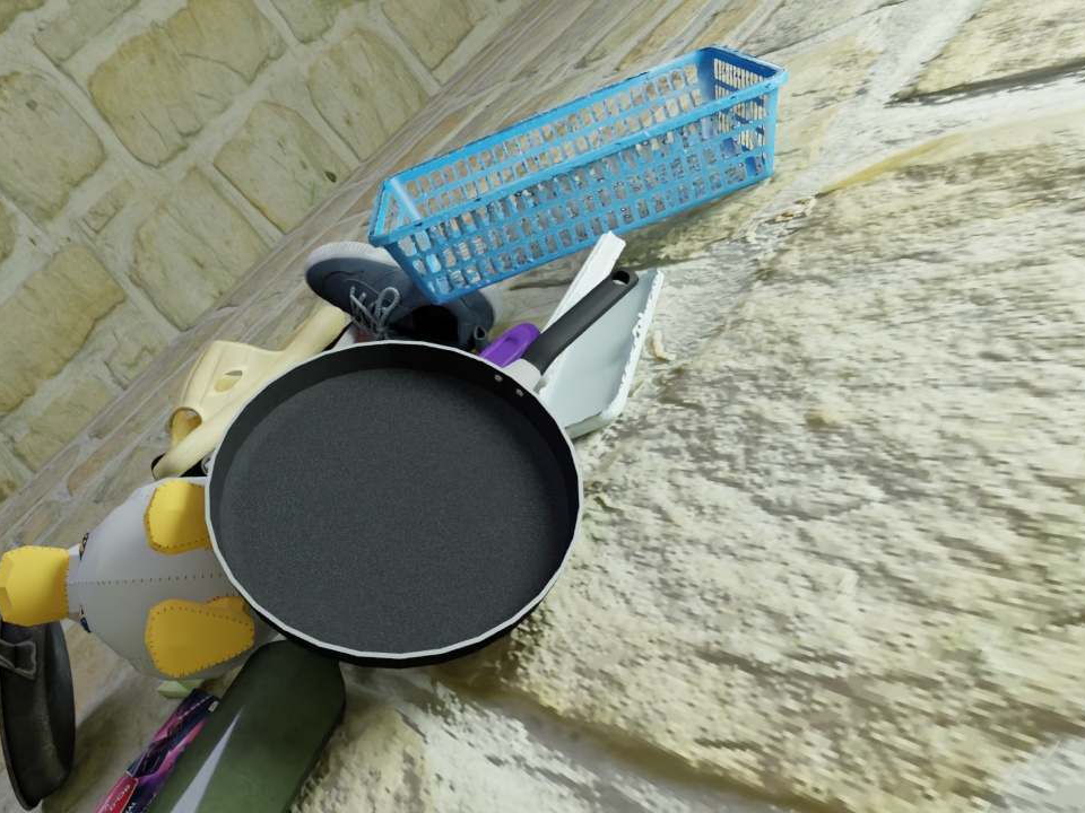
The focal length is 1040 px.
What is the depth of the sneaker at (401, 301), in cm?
106.9
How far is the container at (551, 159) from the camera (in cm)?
96.2
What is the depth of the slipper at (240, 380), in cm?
99.8
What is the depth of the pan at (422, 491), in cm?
66.1
